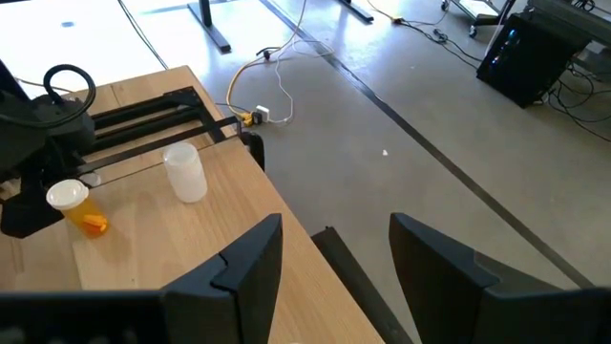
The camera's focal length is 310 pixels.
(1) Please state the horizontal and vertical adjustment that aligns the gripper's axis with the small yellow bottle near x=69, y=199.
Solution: 211 mm left, 54 mm down
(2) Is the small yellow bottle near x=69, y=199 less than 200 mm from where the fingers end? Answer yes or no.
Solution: no
